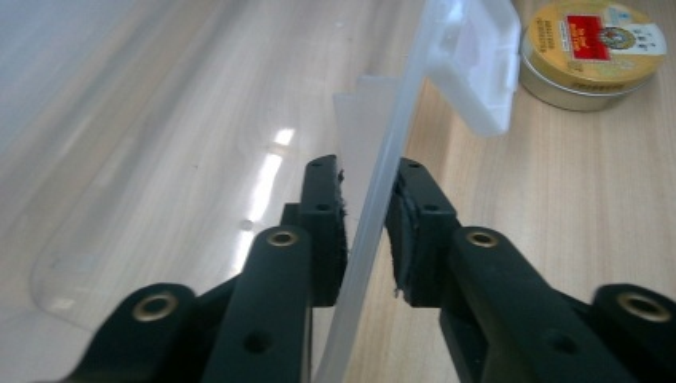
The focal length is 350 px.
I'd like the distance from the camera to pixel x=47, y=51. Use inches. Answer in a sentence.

Looking through the camera, pixel x=47, y=51 is about 10.5 inches away.

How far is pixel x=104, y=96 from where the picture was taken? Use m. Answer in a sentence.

Along the camera's viewing axis, pixel x=104, y=96 is 0.239 metres out.

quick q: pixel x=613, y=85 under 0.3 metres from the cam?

Yep

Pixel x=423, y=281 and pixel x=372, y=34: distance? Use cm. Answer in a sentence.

As the crow flies, pixel x=423, y=281 to pixel x=372, y=34 is 20.8 centimetres.

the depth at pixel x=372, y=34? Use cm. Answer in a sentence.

In camera coordinates, pixel x=372, y=34 has a depth of 24.3 centimetres.

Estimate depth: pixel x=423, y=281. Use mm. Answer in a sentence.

The camera is separated from pixel x=423, y=281 by 84 millimetres.

